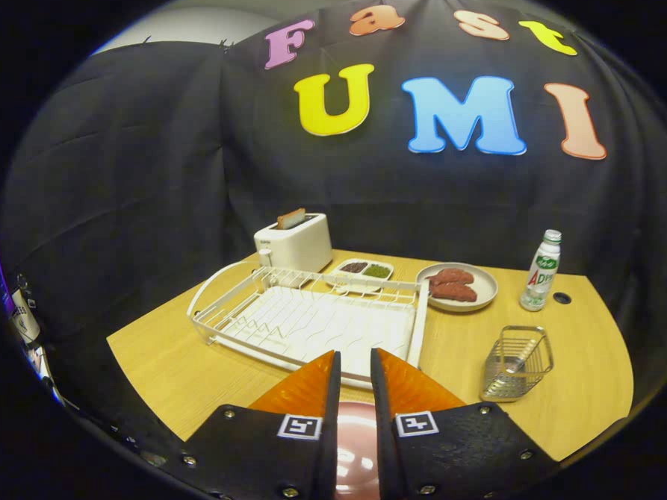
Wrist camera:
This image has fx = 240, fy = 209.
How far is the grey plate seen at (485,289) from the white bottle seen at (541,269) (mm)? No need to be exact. 155
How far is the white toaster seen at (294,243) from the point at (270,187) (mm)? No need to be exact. 439
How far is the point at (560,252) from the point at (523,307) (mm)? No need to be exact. 300
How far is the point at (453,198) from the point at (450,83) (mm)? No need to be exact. 403
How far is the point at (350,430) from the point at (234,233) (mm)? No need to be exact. 966
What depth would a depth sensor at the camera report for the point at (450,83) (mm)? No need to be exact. 475
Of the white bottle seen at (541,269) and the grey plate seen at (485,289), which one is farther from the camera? grey plate
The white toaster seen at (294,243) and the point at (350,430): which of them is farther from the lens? white toaster seen at (294,243)
